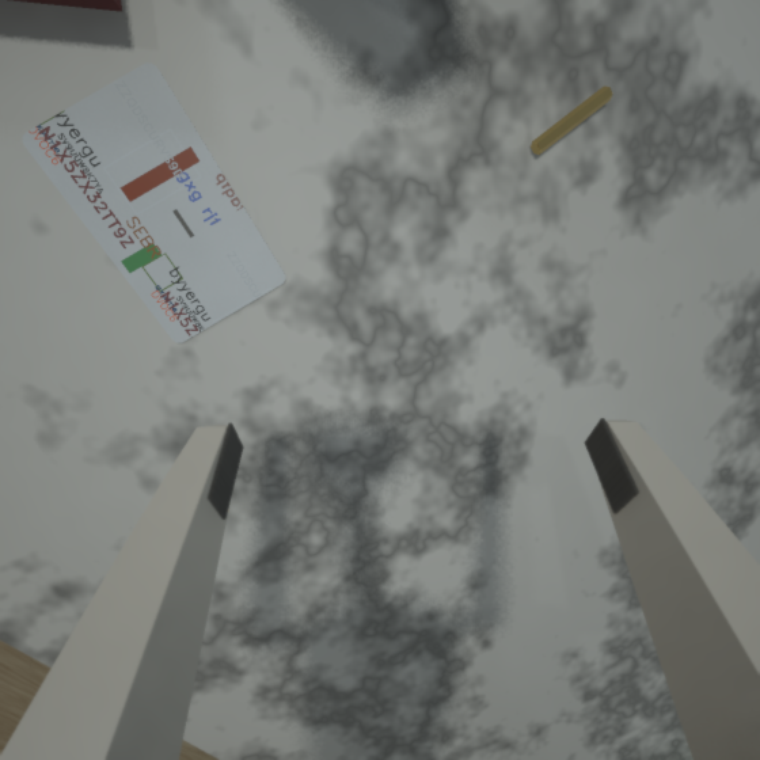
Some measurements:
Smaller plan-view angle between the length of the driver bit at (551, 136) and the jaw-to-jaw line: 36 deg
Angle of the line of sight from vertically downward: 19 deg
